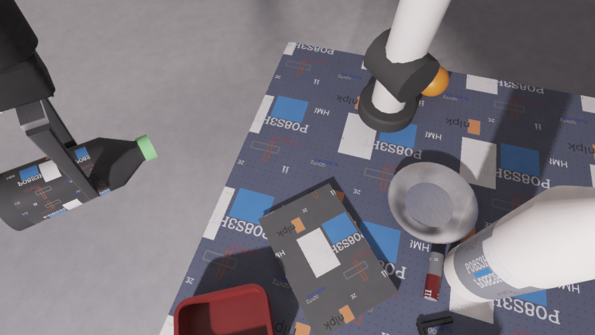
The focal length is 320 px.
### Looking at this photo, what's the depth of the book at x=326, y=260? Use cm. A rough figure will do.
The distance from the camera to the book at x=326, y=260 is 51cm.

### Tell which is farther away: the spot at x=494, y=297 or the bottle at x=56, y=192.
Between the spot at x=494, y=297 and the bottle at x=56, y=192, the greater distance from the camera belongs to the spot at x=494, y=297.

### depth check: the spot at x=229, y=242 vs the hex key at x=433, y=323, which is farther
As for the spot at x=229, y=242 and the hex key at x=433, y=323, the farther away is the spot at x=229, y=242.

### From this vantage point, how far off is the spot at x=212, y=295? Use cm. A rough figure will do.
The z-distance from the camera to the spot at x=212, y=295 is 47cm.

### i need the depth for the plate at x=433, y=203
Use cm. A rough figure will do.
The estimated depth of the plate at x=433, y=203 from the camera is 56cm.

